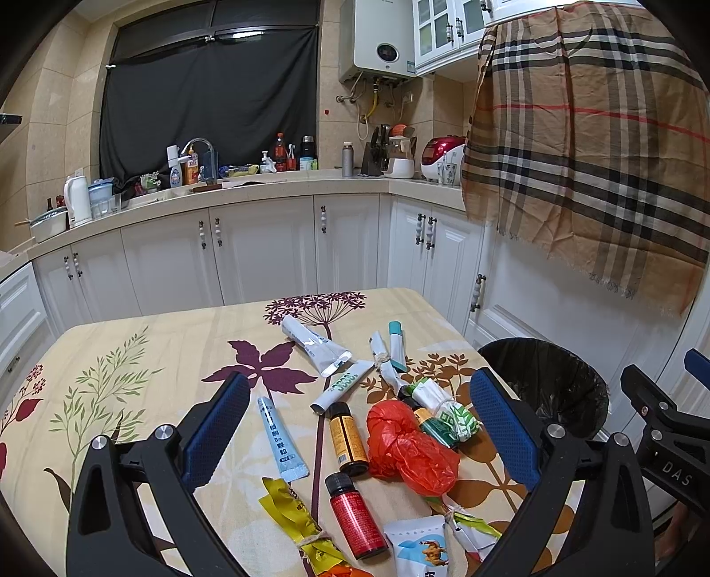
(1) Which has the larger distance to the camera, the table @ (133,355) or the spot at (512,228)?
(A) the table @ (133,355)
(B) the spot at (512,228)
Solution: (B)
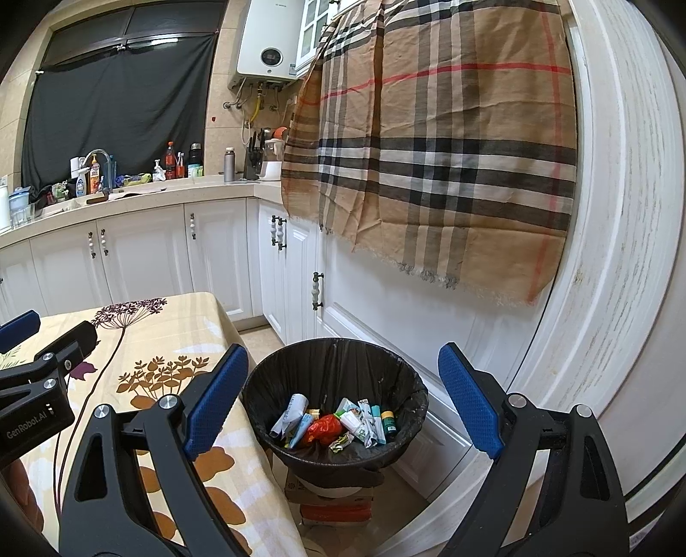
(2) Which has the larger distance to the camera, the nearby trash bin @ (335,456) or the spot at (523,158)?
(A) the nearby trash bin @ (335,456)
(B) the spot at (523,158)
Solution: (A)
